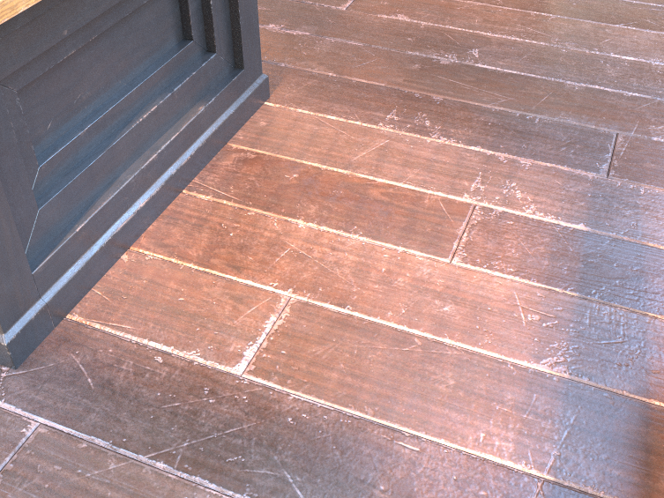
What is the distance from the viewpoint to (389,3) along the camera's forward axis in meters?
3.90

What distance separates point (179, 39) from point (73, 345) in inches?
44.7

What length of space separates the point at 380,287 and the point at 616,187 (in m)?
0.99

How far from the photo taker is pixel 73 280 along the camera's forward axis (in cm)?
228

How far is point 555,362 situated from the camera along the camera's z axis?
2.15 meters

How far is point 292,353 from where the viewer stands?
2.18m

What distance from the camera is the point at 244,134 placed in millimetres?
3004

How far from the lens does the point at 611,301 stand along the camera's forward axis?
232 cm

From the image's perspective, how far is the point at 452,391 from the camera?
208 centimetres

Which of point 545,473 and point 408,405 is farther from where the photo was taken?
point 408,405

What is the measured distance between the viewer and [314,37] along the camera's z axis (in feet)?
11.9

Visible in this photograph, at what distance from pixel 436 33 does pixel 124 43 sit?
171 cm

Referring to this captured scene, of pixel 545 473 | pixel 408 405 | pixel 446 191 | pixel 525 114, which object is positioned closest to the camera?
pixel 545 473

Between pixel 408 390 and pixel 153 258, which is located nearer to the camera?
pixel 408 390

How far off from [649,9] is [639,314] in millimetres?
2203

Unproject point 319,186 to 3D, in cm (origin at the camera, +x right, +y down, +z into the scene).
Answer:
(-4, -22, 275)

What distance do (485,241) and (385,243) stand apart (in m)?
0.32

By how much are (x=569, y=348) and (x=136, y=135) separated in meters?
1.46

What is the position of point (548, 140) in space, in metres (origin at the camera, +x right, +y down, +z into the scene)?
(0.83, -0.42, 2.96)

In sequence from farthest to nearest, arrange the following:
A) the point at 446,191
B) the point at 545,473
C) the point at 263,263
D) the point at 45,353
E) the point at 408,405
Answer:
1. the point at 446,191
2. the point at 263,263
3. the point at 45,353
4. the point at 408,405
5. the point at 545,473

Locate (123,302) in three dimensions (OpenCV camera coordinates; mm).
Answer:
(-618, 158, 2330)

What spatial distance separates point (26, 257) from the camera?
208 cm

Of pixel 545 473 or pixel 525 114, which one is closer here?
pixel 545 473
